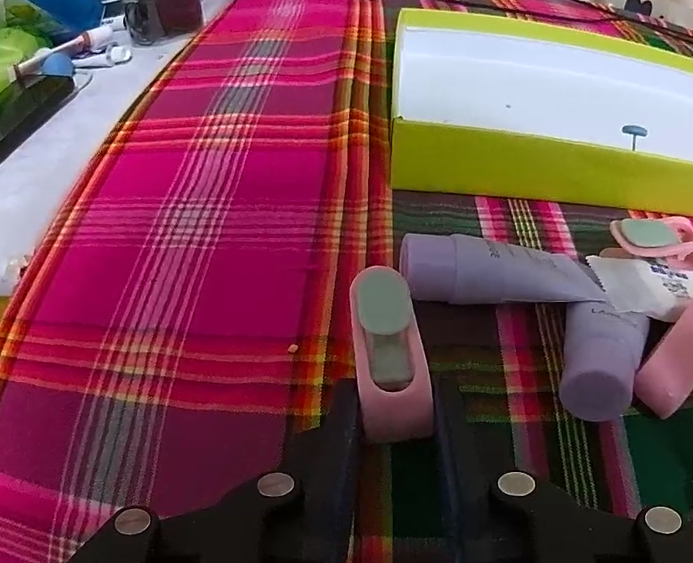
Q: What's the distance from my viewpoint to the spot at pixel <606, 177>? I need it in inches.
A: Approx. 7.2 in
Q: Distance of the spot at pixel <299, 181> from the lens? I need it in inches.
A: Approx. 8.3 in
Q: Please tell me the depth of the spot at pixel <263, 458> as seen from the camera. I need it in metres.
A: Approx. 0.132 m
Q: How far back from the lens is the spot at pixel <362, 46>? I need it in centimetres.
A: Approx. 30.8 cm
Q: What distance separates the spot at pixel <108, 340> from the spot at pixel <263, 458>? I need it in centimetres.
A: Approx. 7.5 cm
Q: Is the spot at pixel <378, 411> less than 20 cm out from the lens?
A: Yes
